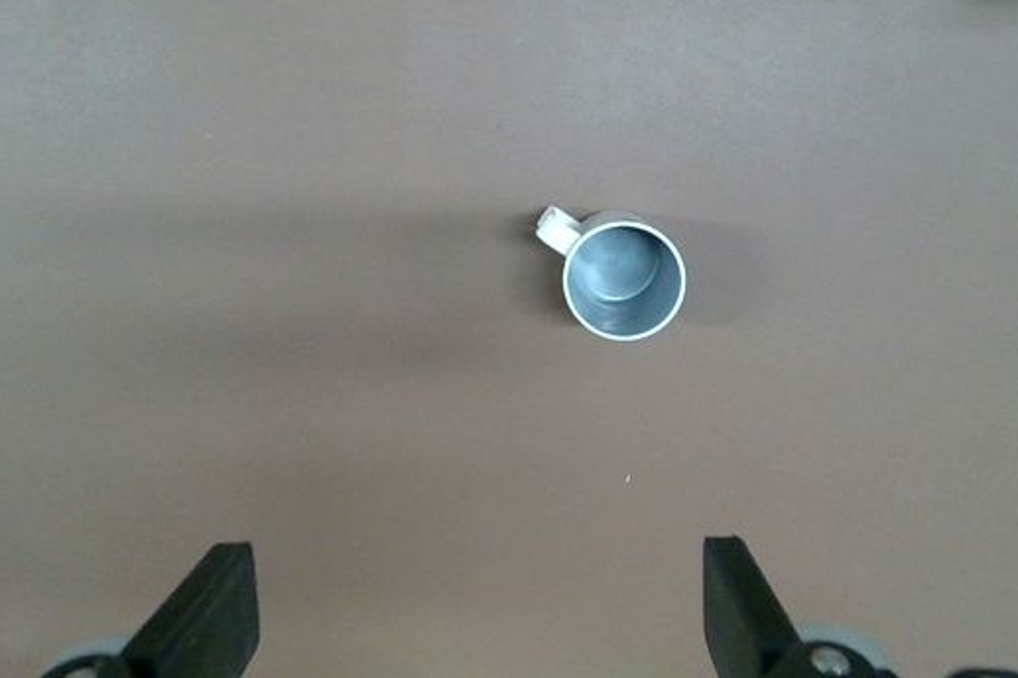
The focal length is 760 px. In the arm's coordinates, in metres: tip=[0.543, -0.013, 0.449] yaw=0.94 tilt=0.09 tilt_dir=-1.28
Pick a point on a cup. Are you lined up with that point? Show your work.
Cup: pixel (621, 269)
Where the gripper would land: (542, 244)
Error right in the picture ≈ 0.062 m
Error up in the picture ≈ -0.019 m
Picture right, in the arm's axes = (cos(yaw), sin(yaw)) = (cos(0.94), sin(0.94)) = (0.590, 0.808)
Picture up, in the arm's axes = (-sin(yaw), cos(yaw)) = (-0.808, 0.590)
Move = error right × picture right + error up × picture up = 0.062 × (0.590, 0.808) + (-0.019) × (-0.808, 0.590) = (0.052, 0.039) m
Goal = tip + move = (0.543, -0.013) + (0.052, 0.039) = (0.595, 0.026) m
Distance to move = √(0.052² + 0.039²) = 0.065 m
Lined up (within 0.02 m)? 0.065 ≥ 0.02, so no
